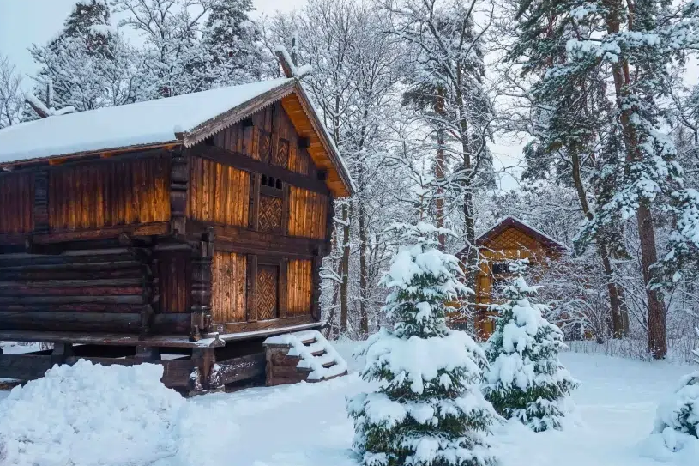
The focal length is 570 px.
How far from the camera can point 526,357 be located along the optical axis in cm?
843

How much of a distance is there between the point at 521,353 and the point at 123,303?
948 cm

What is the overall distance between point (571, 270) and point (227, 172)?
45.8 feet

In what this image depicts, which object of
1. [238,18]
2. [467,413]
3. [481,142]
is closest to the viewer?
[467,413]

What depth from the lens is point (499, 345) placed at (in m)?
8.89

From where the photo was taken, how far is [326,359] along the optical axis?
1490 cm

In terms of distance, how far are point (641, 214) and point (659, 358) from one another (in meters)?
4.17

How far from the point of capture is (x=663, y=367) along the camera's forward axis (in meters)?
15.0

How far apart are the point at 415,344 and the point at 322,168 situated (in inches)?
448

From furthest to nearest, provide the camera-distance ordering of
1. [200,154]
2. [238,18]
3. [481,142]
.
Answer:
[238,18]
[481,142]
[200,154]

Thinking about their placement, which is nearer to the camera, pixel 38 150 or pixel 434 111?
pixel 38 150

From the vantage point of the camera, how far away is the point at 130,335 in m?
13.5

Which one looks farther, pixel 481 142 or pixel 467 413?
pixel 481 142

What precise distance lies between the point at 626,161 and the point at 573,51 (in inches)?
140

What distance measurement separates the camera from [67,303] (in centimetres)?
1478

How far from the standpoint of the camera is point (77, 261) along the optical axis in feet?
47.6

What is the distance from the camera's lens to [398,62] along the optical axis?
25231mm

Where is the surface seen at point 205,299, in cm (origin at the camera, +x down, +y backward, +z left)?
(145, -1267, 315)

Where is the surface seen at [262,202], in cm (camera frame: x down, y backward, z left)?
(-77, -1499, 225)

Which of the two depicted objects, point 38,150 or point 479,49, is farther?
point 479,49

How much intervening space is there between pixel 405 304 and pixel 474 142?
53.2 feet

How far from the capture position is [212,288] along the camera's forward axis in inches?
515

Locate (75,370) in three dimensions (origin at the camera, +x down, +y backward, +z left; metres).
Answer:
(2.45, -10.36, 4.87)
